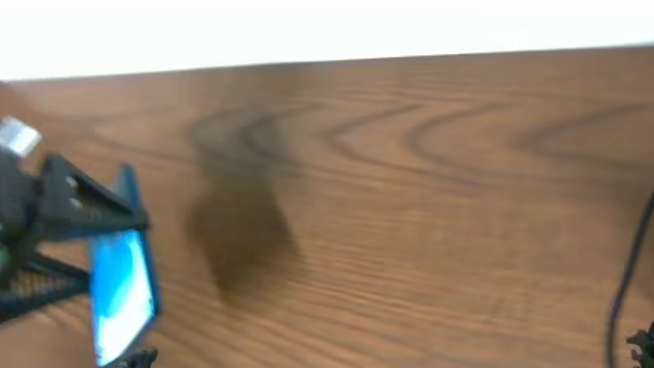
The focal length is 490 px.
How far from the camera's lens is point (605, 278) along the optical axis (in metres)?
0.332

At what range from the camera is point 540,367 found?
0.323 metres

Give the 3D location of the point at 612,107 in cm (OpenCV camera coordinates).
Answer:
(24.4, -6.6, 39.4)

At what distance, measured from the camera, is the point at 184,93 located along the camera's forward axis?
65.6 cm

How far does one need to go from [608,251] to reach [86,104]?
706mm

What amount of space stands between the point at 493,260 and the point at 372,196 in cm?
13.0

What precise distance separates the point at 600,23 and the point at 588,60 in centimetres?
3.3

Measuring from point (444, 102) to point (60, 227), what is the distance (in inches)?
13.23

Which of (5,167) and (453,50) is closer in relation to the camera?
(5,167)

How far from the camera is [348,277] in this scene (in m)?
0.424

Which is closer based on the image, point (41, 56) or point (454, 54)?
point (454, 54)

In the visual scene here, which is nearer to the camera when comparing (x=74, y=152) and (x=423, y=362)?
(x=423, y=362)

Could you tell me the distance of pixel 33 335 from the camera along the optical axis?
0.557m

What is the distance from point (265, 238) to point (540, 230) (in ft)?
0.839

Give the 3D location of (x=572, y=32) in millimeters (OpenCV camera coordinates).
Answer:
(224, -139, 427)

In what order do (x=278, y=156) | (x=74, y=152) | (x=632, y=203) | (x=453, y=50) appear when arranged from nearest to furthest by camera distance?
(x=632, y=203), (x=453, y=50), (x=278, y=156), (x=74, y=152)

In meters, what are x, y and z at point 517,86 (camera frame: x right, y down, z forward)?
(0.180, -0.092, 0.446)

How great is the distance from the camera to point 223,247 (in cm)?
50.2

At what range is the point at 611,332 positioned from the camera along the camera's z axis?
1.030ft

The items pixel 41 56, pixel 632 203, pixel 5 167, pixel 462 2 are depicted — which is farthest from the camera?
pixel 41 56

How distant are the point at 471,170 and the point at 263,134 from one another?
24.2cm

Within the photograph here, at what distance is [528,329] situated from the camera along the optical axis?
0.339 meters

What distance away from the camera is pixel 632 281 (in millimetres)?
323
